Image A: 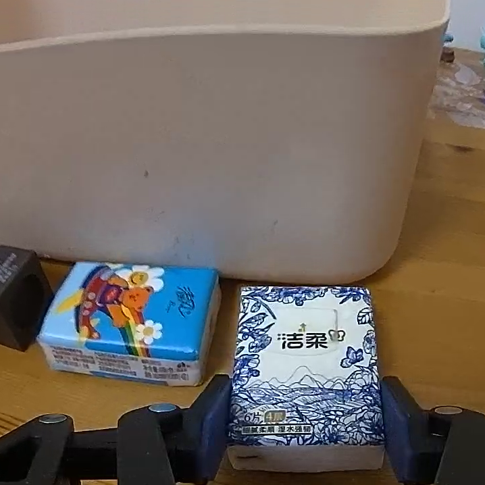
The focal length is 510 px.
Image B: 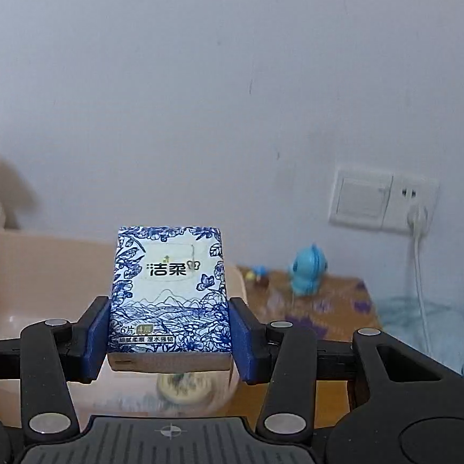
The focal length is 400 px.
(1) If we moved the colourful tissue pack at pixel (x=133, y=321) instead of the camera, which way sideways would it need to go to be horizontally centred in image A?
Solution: Right.
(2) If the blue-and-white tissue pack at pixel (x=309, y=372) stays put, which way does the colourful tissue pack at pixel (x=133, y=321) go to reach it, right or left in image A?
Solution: Right.
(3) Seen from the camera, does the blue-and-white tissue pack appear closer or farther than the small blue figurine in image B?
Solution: Closer.
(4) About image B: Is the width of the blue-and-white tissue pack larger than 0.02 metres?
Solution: Yes.
